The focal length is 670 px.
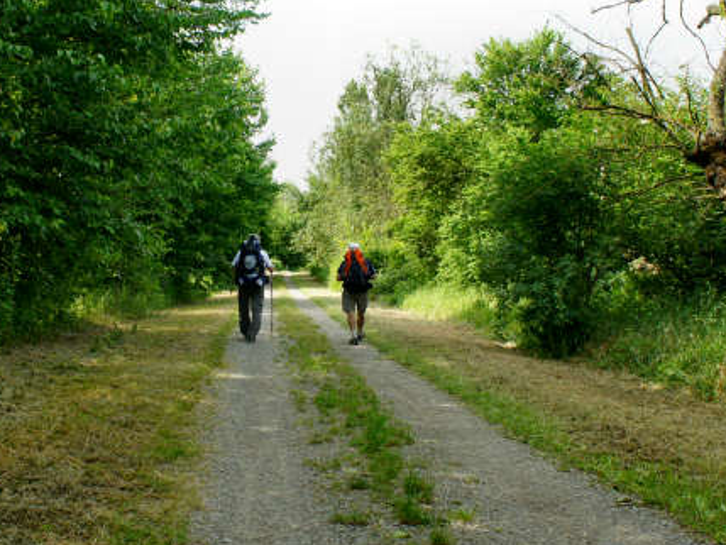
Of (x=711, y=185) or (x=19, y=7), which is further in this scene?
(x=711, y=185)

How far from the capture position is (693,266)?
48.1ft

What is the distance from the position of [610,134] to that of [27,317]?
12.8 meters

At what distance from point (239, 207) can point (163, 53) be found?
728 inches

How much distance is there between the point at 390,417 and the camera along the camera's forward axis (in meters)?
7.50

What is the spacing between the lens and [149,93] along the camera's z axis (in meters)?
10.7

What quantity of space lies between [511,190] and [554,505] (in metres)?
9.42

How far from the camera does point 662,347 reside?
1182 centimetres

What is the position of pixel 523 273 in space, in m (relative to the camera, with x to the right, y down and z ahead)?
(3.03, -0.01, 13.81)

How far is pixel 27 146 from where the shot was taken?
9.03 meters

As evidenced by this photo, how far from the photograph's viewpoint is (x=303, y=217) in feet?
212

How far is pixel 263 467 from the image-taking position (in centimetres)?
566

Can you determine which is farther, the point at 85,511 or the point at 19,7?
the point at 19,7

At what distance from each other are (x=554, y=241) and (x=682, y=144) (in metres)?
3.33

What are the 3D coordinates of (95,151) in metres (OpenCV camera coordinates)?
(-4.16, -1.88, 9.77)

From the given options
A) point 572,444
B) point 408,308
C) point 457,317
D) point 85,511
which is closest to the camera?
point 85,511

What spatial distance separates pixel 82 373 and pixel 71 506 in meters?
4.97

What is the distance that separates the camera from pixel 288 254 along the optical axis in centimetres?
7272

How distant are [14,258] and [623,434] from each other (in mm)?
9497

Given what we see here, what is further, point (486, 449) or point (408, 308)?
point (408, 308)

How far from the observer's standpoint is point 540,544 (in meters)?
4.40

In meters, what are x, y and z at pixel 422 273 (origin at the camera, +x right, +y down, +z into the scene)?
(2.33, 0.00, 29.23)

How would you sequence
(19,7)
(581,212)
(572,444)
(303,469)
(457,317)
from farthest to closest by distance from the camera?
1. (457,317)
2. (581,212)
3. (19,7)
4. (572,444)
5. (303,469)
